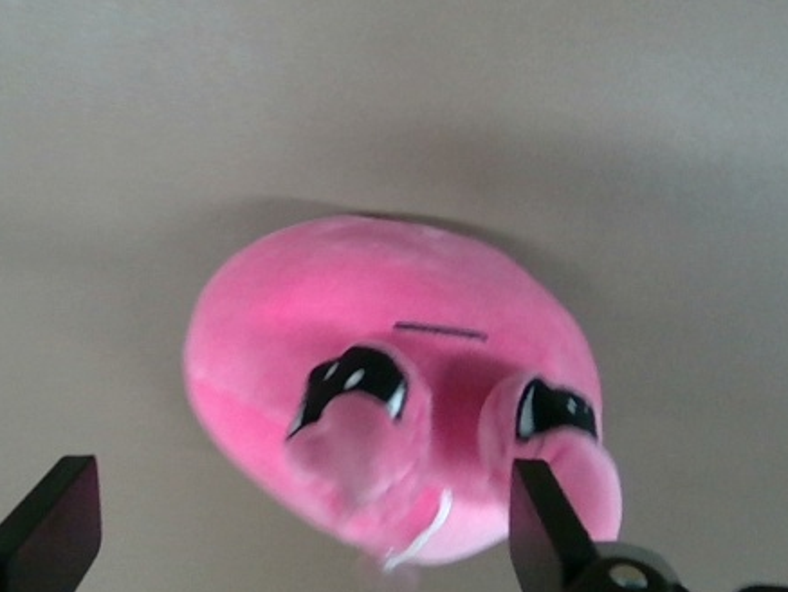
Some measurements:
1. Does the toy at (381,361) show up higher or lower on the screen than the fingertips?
higher
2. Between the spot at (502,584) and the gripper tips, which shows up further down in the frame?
the spot at (502,584)
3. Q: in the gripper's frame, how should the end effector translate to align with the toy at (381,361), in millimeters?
21 right, 12 up
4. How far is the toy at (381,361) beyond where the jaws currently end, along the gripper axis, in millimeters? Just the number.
76
